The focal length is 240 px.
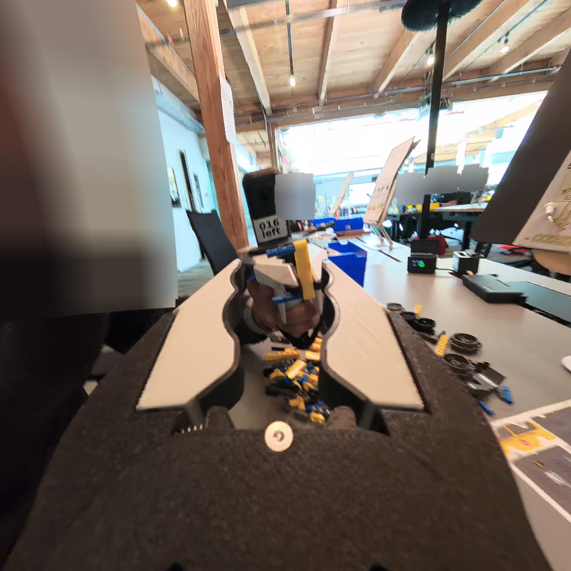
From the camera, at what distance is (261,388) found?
1.032 feet

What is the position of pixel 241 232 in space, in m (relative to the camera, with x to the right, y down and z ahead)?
(-0.376, -0.448, 2.023)

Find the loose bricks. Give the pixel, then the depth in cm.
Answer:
(296, 373), 31.2 cm

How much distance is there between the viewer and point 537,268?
2.222 metres

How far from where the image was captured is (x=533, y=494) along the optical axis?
0.178 m

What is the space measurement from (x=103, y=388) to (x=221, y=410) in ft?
0.114

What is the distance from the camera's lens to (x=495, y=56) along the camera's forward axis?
4508mm

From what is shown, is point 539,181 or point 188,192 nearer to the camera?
point 539,181

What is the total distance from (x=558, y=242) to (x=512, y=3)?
18.173ft

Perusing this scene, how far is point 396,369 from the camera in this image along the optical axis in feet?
0.235

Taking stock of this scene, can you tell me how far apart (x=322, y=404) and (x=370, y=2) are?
418.5 centimetres

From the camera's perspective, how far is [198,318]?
9.1 cm

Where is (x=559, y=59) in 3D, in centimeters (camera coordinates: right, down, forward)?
(529.9, -436.7, 463.2)

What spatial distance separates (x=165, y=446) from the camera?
0.051 metres

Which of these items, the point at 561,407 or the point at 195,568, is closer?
the point at 195,568

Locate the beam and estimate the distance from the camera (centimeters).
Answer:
(303, 270), 15.1 centimeters

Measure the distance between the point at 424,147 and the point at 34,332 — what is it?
6.008 m

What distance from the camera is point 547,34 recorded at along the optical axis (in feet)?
12.666

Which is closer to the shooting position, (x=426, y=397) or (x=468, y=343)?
(x=426, y=397)
